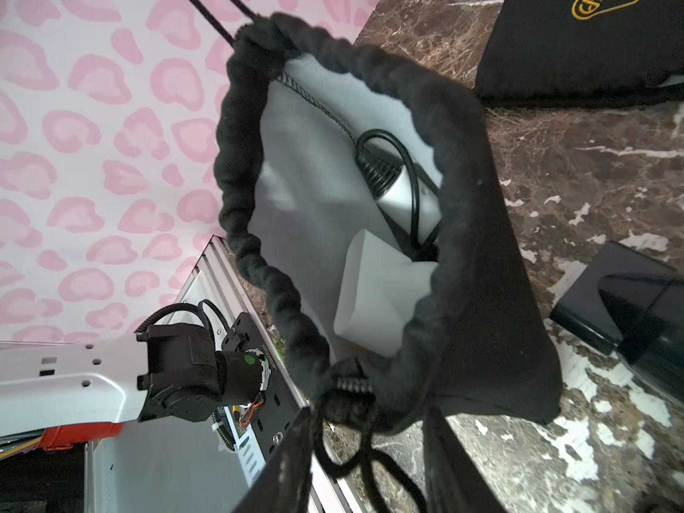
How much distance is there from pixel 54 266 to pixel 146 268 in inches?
4.78

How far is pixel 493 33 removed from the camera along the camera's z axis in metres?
0.310

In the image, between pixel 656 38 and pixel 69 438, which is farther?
pixel 69 438

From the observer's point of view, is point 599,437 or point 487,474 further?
point 487,474

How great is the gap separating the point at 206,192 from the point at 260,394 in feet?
1.217

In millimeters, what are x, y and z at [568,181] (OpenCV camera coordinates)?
(200, -61, 236)

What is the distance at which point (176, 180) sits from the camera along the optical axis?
1.770ft

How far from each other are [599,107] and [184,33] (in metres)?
0.538

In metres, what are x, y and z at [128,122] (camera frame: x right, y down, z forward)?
(-0.322, -0.190, 0.467)

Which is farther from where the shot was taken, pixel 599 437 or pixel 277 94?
pixel 599 437

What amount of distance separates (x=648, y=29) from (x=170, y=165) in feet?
2.061

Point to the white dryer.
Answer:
[375, 298]

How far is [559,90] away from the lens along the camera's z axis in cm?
24.9

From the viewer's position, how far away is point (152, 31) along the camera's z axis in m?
0.430

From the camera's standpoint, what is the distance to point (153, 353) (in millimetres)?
308

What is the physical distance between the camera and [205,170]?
21.86 inches

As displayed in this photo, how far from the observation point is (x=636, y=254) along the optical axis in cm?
17.3

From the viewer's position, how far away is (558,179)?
0.242m
